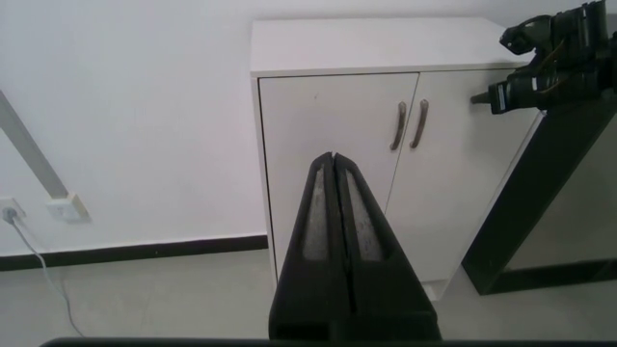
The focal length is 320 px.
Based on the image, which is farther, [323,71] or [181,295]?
[181,295]

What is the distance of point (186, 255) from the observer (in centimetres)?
106.1

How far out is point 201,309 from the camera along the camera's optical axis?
94.1 centimetres

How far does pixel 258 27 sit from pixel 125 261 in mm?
891

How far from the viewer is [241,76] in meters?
0.70

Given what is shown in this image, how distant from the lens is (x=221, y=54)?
0.67 metres

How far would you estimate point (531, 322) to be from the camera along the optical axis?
946 mm

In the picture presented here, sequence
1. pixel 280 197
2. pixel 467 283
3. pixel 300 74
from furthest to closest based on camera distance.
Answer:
pixel 467 283 → pixel 280 197 → pixel 300 74

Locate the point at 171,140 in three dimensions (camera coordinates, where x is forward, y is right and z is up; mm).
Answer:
(785, -339, 94)

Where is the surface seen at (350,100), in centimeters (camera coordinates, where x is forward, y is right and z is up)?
(47.0, 6.6, 11.5)

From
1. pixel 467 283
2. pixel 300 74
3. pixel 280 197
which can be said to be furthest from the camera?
pixel 467 283

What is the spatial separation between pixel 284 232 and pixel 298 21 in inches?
16.69

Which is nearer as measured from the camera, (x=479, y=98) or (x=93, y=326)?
(x=479, y=98)

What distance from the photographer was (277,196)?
0.57 m

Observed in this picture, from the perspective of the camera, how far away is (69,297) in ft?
3.16

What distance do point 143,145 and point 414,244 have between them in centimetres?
70.8

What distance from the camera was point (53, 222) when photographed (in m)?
0.92

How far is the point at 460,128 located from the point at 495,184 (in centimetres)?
19.0

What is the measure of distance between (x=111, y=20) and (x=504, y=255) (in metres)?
1.07

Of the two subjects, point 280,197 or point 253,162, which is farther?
point 253,162

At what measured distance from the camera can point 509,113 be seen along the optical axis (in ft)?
1.74

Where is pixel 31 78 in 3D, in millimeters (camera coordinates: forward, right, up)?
(656, -577, 208)

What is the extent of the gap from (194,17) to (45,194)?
0.65m
